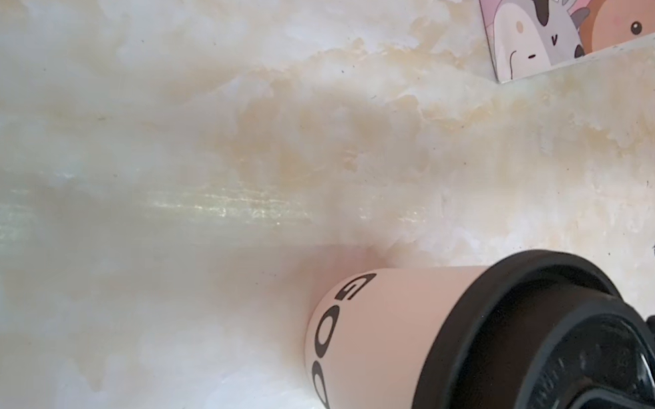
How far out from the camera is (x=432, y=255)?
9.09 inches

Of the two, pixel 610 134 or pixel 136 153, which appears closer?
pixel 136 153

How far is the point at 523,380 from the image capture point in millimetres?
92

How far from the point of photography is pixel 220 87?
190 mm

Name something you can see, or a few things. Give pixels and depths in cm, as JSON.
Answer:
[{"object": "round black plastic lid", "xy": [504, 375], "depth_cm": 9.5}]

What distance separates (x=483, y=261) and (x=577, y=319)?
15.1 cm

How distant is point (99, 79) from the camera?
17.5cm

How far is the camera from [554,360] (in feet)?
0.32

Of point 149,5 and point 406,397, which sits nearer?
point 406,397

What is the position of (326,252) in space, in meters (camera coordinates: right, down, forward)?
(0.001, 0.020, 0.207)

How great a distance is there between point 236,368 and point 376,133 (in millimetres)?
115

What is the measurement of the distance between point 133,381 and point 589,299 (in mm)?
156

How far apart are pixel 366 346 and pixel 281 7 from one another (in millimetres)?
137

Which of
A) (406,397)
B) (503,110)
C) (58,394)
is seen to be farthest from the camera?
(503,110)

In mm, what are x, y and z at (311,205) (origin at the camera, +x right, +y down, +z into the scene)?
(-5, 1, 205)

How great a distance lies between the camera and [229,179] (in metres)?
0.19

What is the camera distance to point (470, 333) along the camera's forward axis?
10.1cm

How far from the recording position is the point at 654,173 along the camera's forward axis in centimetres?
32.7
